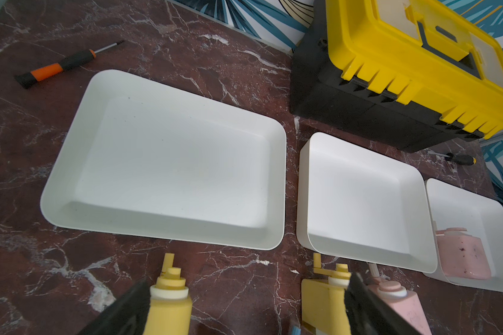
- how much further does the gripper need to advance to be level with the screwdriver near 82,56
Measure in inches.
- around 10.1in
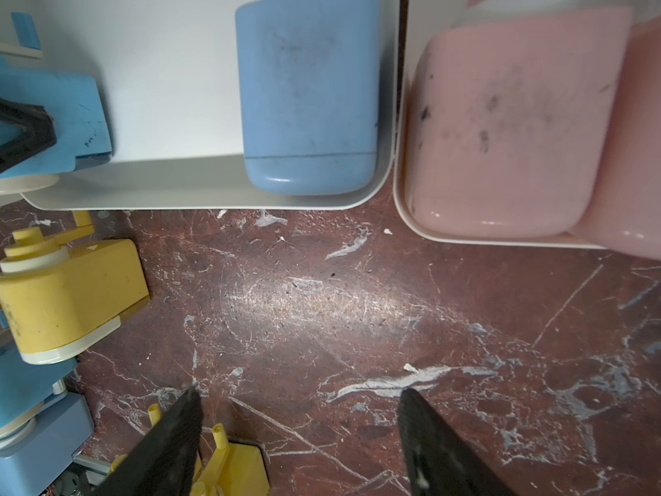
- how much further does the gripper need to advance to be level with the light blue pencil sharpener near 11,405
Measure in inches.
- around 4.1in
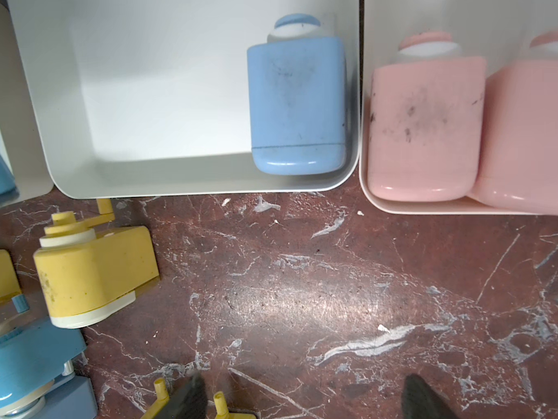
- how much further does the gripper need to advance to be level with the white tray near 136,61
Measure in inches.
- around 8.5in
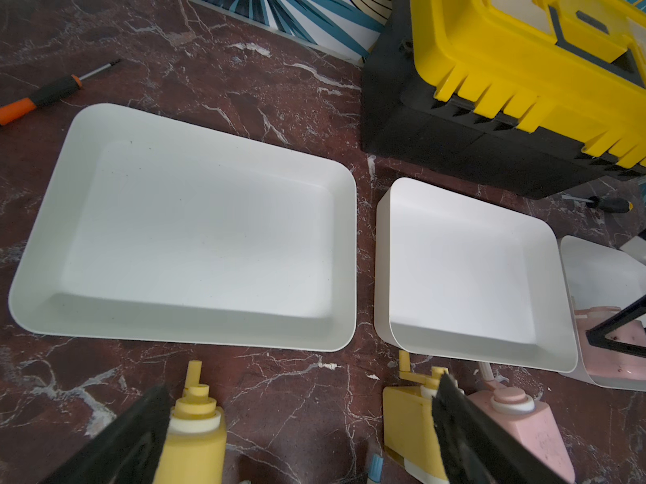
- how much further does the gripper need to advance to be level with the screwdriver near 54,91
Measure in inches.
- around 9.2in
